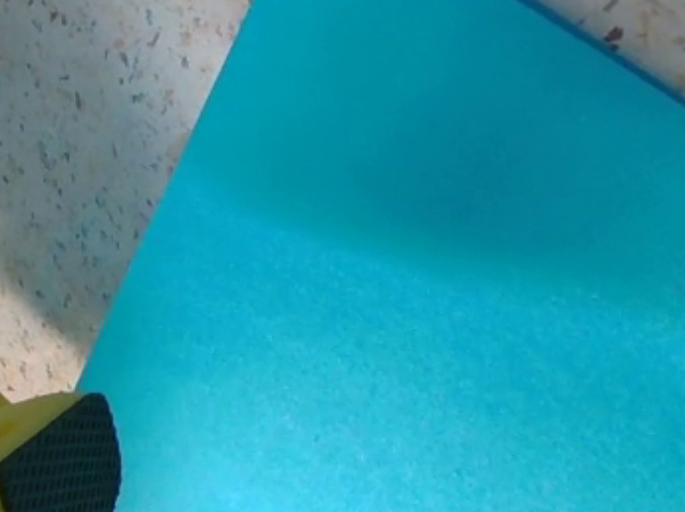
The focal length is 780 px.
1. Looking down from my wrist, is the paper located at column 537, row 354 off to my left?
no
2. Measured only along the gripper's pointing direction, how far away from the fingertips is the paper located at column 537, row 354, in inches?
Estimated 0.5 in.
